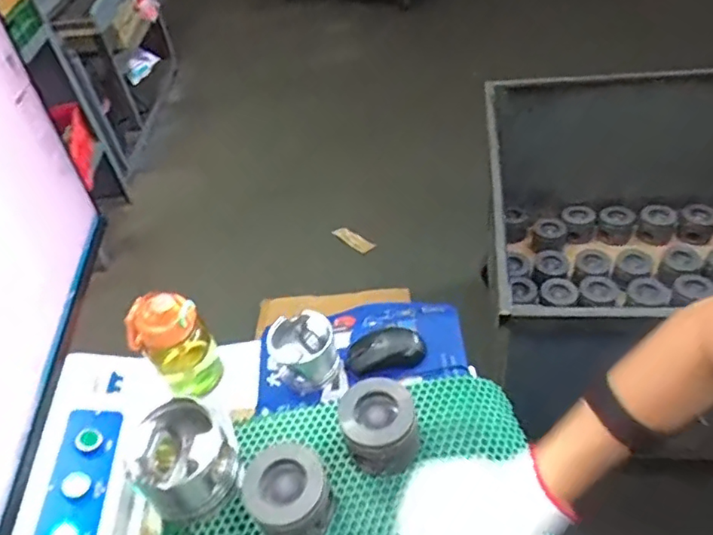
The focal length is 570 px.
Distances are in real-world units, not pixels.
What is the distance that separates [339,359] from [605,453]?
0.46 m

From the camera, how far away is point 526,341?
0.99 metres

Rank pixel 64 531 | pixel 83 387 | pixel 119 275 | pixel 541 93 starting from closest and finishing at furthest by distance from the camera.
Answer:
pixel 64 531 → pixel 83 387 → pixel 541 93 → pixel 119 275

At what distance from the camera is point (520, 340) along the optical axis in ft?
3.26

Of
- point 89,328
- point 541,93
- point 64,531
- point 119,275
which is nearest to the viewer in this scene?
point 64,531

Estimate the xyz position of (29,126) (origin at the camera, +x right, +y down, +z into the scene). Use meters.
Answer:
(-0.339, -0.146, 0.590)

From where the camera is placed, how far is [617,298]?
4.931 ft

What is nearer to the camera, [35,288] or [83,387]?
[35,288]

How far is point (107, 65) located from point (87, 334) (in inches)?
46.08

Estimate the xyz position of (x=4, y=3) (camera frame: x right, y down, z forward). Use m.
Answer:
(-1.141, -0.857, 1.846)

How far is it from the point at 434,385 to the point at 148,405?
0.40m

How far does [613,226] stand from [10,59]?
63.15 inches

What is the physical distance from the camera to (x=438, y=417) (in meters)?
0.73

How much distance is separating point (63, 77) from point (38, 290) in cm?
175.4

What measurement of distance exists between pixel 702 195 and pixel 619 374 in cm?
198.2

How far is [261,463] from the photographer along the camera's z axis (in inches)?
24.89

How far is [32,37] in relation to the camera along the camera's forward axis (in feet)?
6.33

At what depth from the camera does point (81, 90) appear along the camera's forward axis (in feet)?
7.09

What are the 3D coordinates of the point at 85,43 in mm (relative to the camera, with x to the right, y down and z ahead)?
(-1110, -918, 2330)

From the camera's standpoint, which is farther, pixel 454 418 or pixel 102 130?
pixel 102 130

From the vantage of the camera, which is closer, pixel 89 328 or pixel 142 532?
pixel 142 532

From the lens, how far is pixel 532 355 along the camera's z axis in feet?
3.30

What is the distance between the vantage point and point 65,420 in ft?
2.56
